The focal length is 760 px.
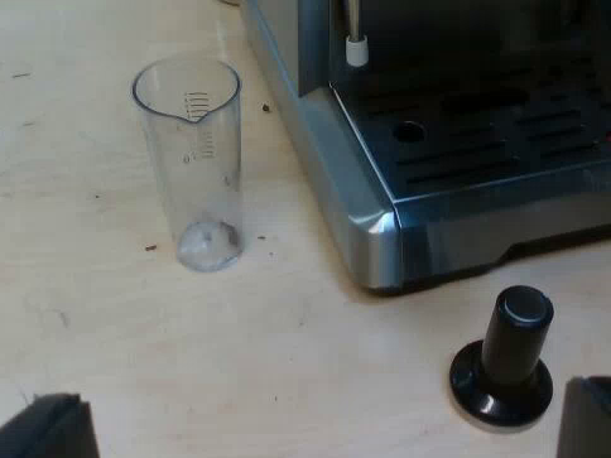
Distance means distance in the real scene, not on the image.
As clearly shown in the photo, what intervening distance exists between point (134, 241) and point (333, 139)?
0.432ft

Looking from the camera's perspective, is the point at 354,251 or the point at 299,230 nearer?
the point at 354,251

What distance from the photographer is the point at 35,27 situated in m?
0.623

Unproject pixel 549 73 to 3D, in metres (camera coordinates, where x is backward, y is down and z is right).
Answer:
(-0.477, -0.095, 0.150)

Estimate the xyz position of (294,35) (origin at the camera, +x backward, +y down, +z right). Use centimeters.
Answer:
(-45.8, -11.3, -0.6)

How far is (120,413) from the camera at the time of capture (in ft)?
1.215

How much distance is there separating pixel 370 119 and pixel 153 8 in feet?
0.929

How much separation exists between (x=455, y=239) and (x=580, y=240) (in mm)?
100

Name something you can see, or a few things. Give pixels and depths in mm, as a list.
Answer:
- black-knobbed tamper (504, 360): 342 mm

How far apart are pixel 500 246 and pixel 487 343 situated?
0.258 ft

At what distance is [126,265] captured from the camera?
44.0 centimetres

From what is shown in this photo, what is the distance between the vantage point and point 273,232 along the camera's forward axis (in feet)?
1.503

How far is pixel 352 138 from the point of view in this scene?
1.430 feet

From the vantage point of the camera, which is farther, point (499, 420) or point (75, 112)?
point (75, 112)

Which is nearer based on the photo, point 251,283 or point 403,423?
point 403,423

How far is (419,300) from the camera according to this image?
42.0cm

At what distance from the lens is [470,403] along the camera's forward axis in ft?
1.191

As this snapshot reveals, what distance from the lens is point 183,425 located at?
365 millimetres
